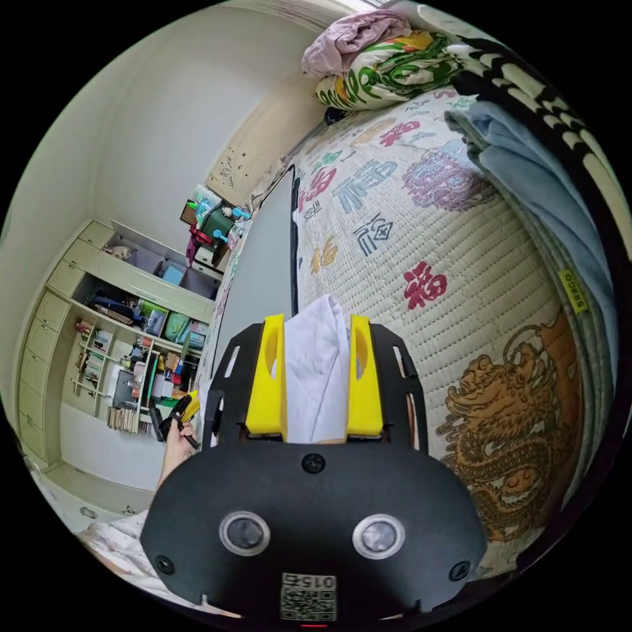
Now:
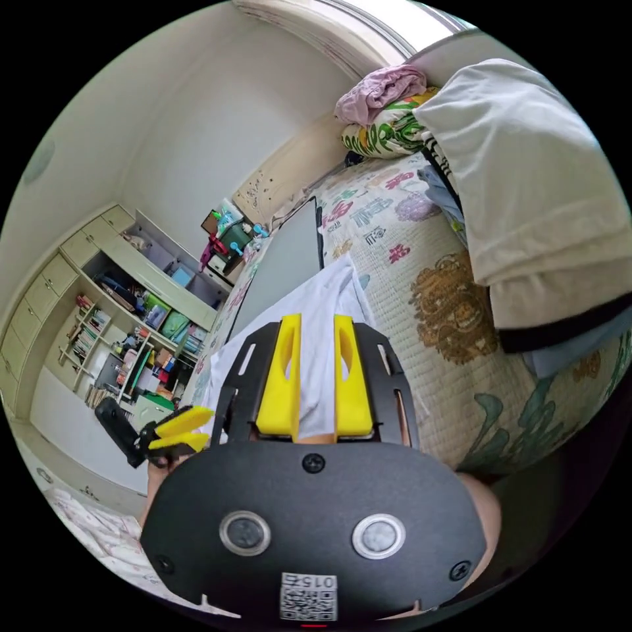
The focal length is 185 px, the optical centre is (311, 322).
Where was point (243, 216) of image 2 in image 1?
[221, 200]
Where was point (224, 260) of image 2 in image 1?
[211, 250]
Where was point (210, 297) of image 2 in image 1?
[207, 288]
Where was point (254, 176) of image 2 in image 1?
[224, 155]
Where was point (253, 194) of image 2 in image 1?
[227, 174]
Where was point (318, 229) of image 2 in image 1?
[293, 214]
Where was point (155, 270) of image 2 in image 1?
[145, 276]
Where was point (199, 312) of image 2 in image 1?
[197, 307]
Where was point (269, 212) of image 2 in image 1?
[248, 190]
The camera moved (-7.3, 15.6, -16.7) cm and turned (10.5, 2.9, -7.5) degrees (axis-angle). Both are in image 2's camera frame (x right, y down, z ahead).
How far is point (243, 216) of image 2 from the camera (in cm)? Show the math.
Same point in image 1: (221, 200)
Lens distortion: too large to triangulate
Estimated depth ≈ 205.4 cm
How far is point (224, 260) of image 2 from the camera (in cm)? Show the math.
Same point in image 1: (211, 250)
Lens distortion: too large to triangulate
Estimated depth ≈ 225.0 cm
